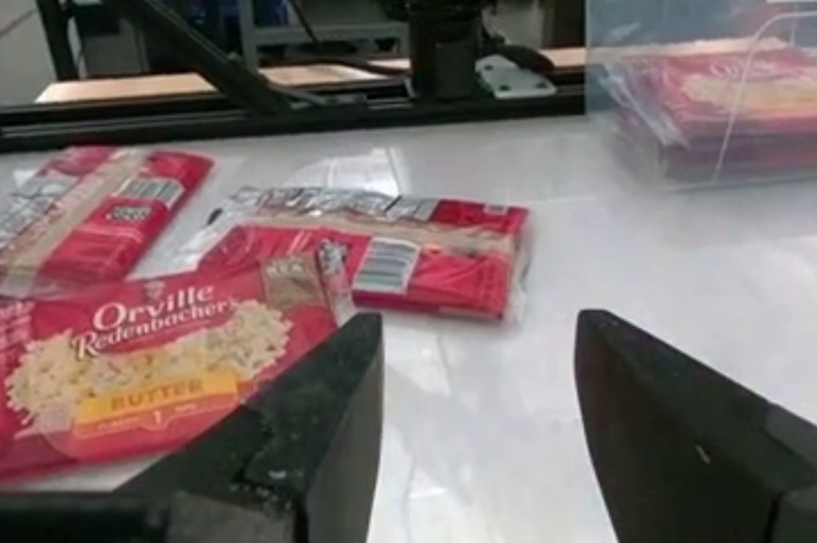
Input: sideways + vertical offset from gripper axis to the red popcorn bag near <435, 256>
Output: right: 0.3 cm, down: 9.1 cm
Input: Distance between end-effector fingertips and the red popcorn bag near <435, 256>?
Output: approx 25.1 cm
